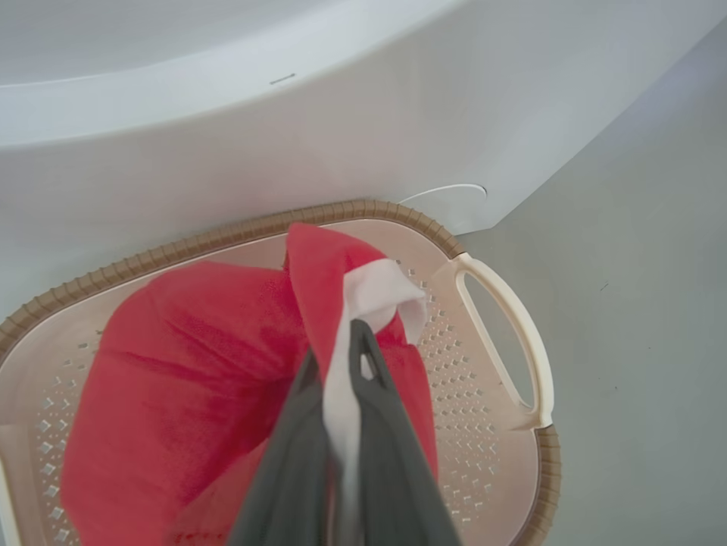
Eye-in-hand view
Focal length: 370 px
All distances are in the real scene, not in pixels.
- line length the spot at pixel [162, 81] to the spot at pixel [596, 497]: 42.5 cm
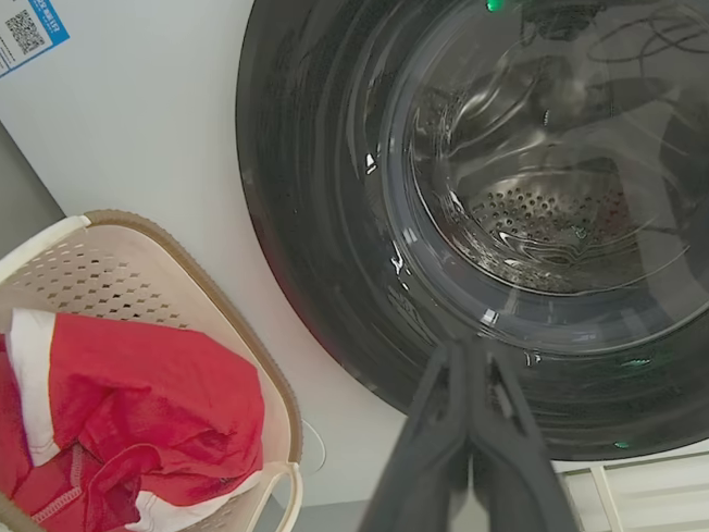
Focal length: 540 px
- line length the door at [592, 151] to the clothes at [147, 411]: 36.7 cm
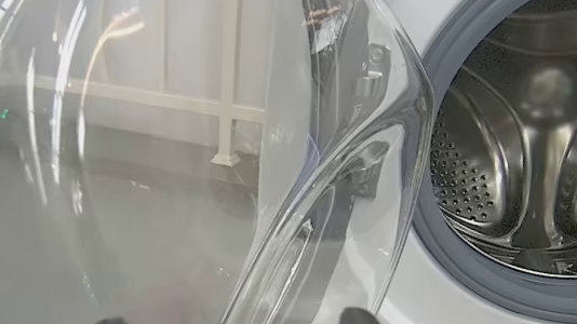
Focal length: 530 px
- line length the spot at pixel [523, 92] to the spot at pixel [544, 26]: 8.4 cm
